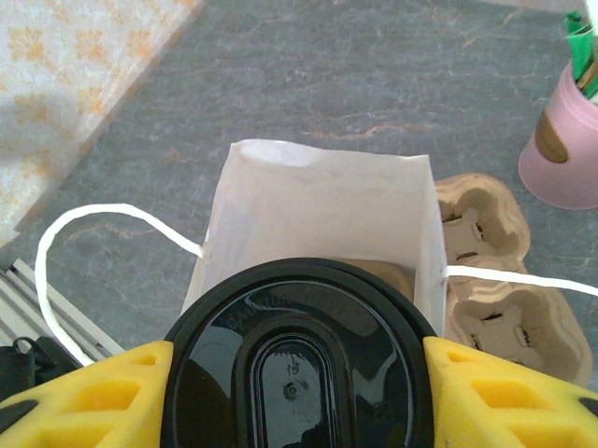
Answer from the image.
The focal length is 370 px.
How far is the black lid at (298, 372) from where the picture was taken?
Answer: 94 mm
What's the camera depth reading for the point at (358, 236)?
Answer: 327 mm
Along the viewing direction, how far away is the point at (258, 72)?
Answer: 615 mm
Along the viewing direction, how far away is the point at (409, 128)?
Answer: 499 mm
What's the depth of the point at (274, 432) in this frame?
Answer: 86 mm
